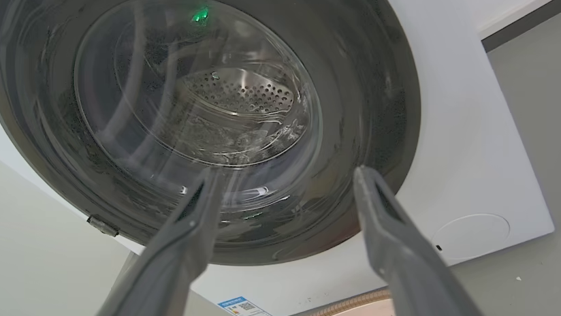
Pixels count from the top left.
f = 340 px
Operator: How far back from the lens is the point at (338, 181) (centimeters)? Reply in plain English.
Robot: Relative to the camera, the point at (338, 181) sits at a depth of 43.5cm.
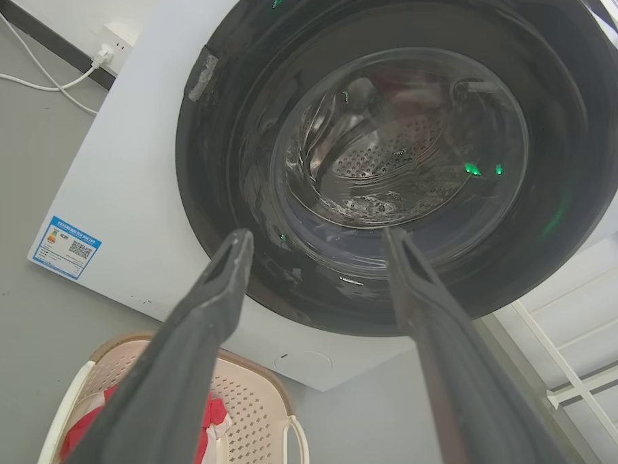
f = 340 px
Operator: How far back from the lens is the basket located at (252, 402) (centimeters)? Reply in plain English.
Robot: Relative to the camera, the basket located at (252, 402) sits at a depth of 56.6cm.
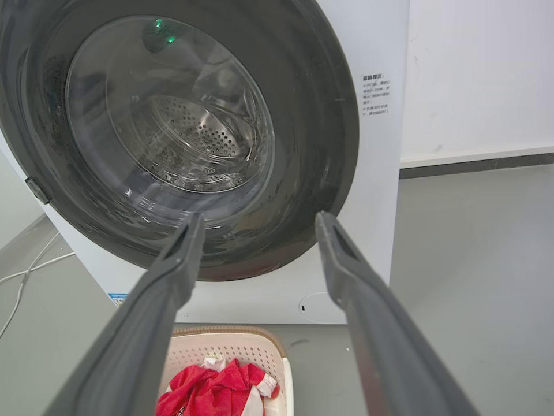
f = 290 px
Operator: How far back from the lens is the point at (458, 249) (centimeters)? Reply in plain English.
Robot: Relative to the camera, the point at (458, 249) sits at a depth of 77.4cm.
